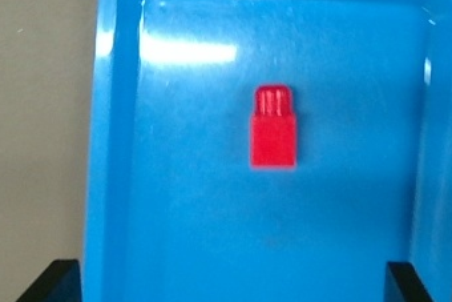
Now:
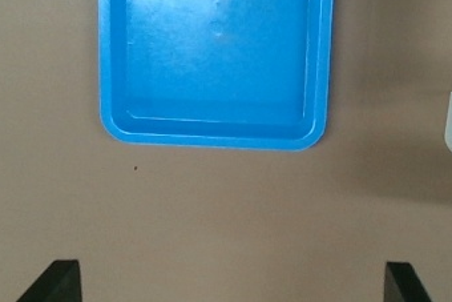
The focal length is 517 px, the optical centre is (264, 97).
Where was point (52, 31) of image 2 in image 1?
[14, 214]
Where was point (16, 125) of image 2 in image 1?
out of view
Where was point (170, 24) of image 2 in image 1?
[199, 214]
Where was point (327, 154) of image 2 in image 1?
out of view
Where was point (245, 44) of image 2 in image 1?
[313, 249]
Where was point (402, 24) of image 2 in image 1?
out of view
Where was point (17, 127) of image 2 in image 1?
out of view
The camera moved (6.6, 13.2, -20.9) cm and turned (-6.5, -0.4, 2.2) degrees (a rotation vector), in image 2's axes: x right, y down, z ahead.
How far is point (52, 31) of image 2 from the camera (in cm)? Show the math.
Same point in image 1: (14, 214)
Lens distortion: small
Without the rotation = (14, 214) rotated by (6.5, 0.4, -2.2) degrees = (27, 163)
Parallax in y = 163 − 31 = 132 px
Pixels from centre = 163 − 97 = 66 px
Depth = (focal length × move down − pixels from centre × move ahead) / parallax = (517 × 13.2 − 66 × (-20.9)) / 132 = (6824.4 − (-1379.4)) / 132 = 8203.8 / 132 = 62.1 cm
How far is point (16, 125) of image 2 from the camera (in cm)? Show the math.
Same point in image 1: out of view, so can't triangulate
Depth ≈ 63.6 cm
